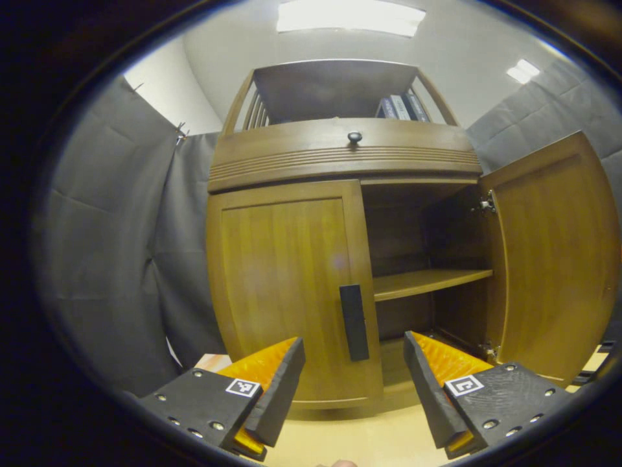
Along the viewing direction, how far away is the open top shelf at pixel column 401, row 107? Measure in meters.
Around 0.547 m.
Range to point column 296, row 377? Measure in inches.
4.4 in from the camera.
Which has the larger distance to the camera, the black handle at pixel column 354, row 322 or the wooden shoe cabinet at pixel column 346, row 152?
The wooden shoe cabinet is the more distant one.
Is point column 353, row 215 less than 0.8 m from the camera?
Yep.
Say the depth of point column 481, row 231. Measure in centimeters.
Looks like 35.2 cm.
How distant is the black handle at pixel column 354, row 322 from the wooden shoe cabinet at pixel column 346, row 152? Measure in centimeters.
That's roughly 34.3 cm.
